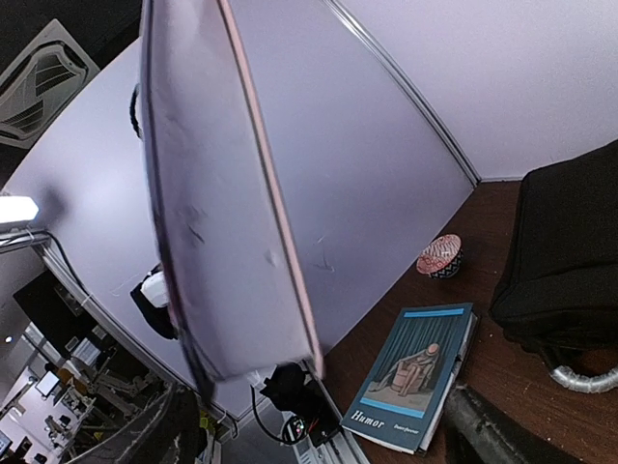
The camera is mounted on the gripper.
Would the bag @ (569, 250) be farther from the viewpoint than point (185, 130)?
Yes

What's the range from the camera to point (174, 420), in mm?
77

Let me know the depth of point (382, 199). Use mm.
855

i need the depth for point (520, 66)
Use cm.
51.9

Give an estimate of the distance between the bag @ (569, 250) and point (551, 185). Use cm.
16.0

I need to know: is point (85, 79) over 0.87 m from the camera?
Yes

